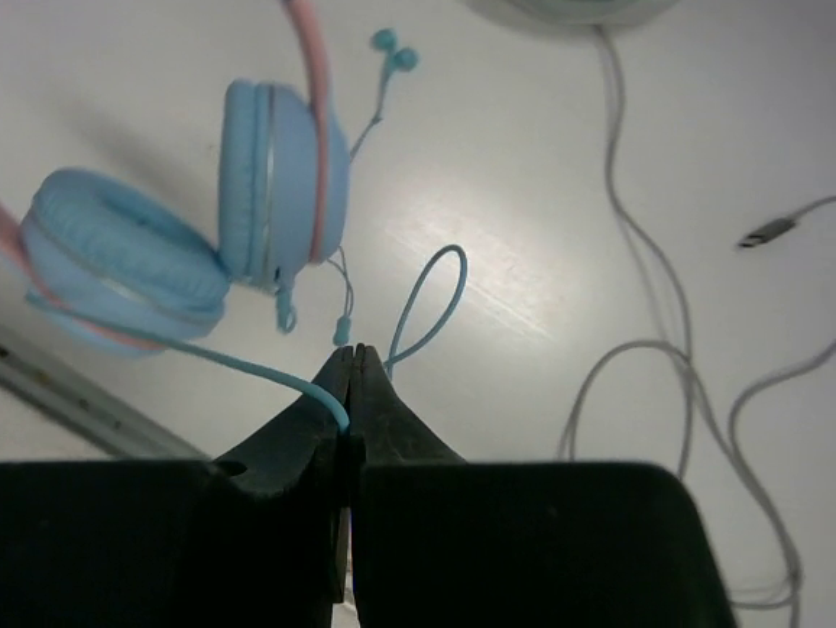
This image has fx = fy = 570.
1. If a crop mistakenly cut the ear cup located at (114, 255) out of the photo, which half was kept, right or left?
right
2. Hit the ear cup from its right side, as seen in the image: would it move toward the picture's middle?
no
